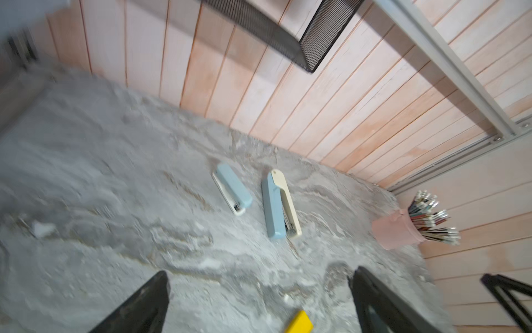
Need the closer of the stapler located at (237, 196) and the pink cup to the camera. stapler
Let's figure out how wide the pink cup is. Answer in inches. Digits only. 4.2
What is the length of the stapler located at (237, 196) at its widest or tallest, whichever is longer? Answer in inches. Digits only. 4.1
